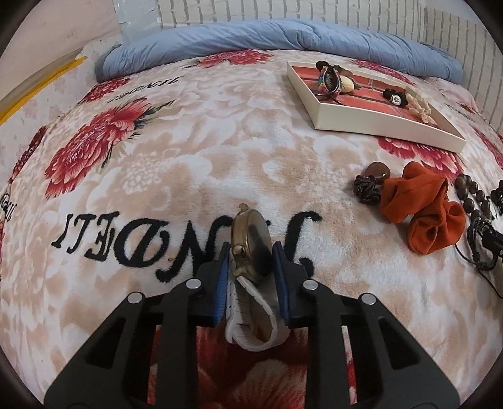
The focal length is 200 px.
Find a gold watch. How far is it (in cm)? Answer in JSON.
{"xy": [251, 249], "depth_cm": 9.9}
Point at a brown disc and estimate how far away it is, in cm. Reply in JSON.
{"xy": [377, 171], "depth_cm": 16.2}
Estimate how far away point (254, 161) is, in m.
0.18
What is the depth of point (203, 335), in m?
0.09
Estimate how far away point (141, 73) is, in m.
0.59
